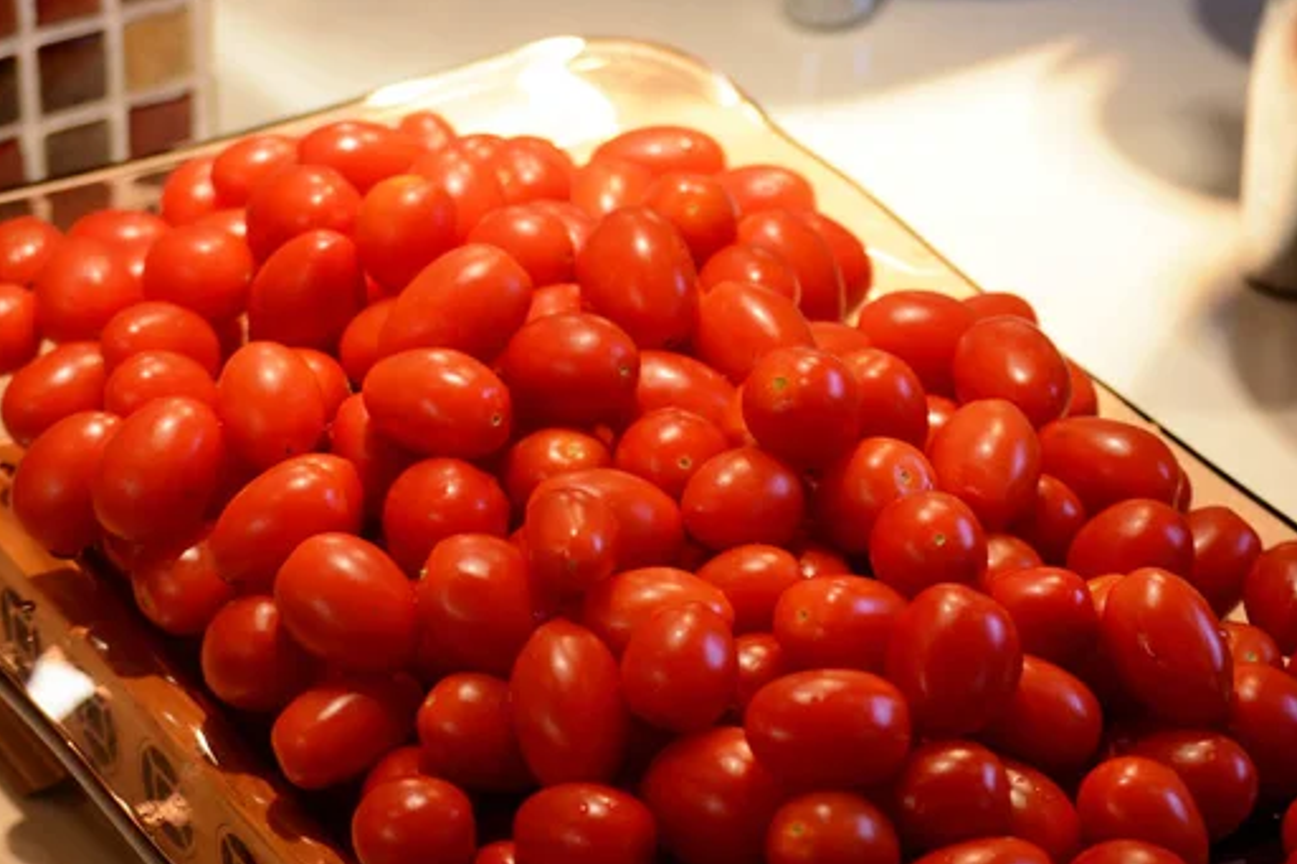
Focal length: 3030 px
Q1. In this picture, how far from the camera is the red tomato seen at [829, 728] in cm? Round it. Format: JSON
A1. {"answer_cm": 55}

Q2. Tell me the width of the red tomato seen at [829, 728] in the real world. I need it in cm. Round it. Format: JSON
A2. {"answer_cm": 2}

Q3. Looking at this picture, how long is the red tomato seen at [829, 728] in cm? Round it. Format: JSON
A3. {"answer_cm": 3}

